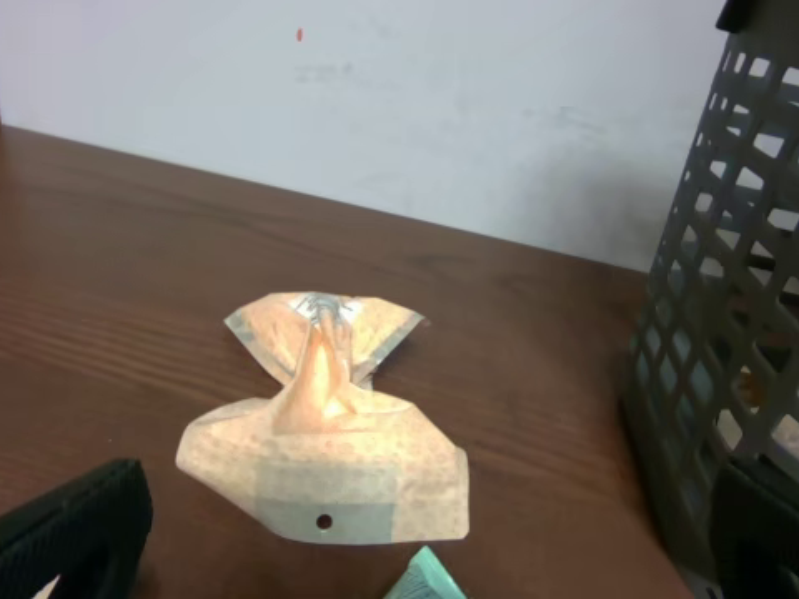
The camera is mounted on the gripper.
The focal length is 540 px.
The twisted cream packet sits 25.8 cm from the camera.
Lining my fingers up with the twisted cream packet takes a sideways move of 3.7 cm to the left.
